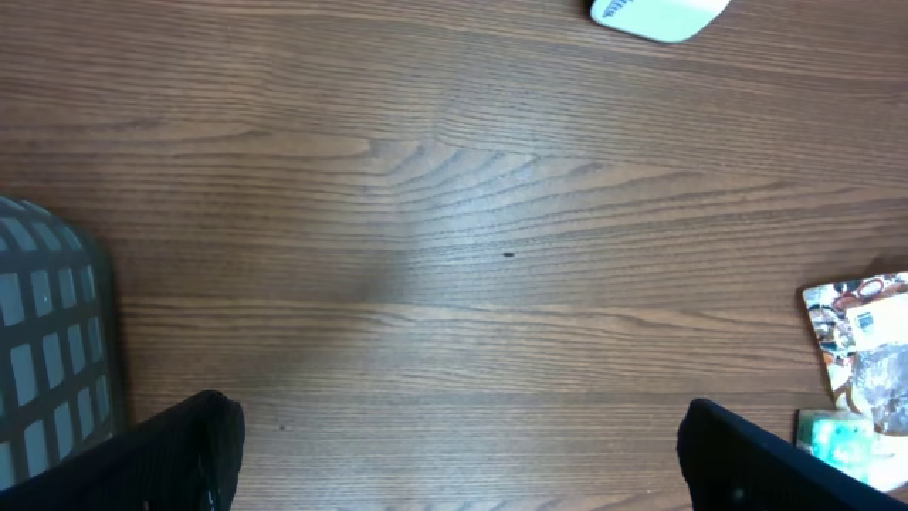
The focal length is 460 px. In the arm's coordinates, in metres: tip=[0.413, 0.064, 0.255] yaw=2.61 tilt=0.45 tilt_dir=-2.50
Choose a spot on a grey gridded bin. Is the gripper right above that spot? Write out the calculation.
Grey gridded bin: pixel (61, 396)
Going straight down, the gripper lands at: (391, 287)
Offset right in the picture ≈ -0.170 m
Offset up in the picture ≈ -0.044 m
Picture right, in the arm's axes = (cos(yaw), sin(yaw)) = (cos(2.61), sin(2.61)) = (-0.862, 0.507)
Picture up, in the arm's axes = (-sin(yaw), cos(yaw)) = (-0.507, -0.862)
Move = offset right * picture right + offset up * picture up = -0.170 * (-0.862, 0.507) + (-0.044) * (-0.507, -0.862) = (0.169, -0.048) m
Target = tip + move = (0.413, 0.064) + (0.169, -0.048) = (0.582, 0.016) m
Length of the move = sqrt(0.169^2 + (-0.048)^2) = 0.176 m
Lined up (within 0.02 m)? 0.176 >= 0.02, so no
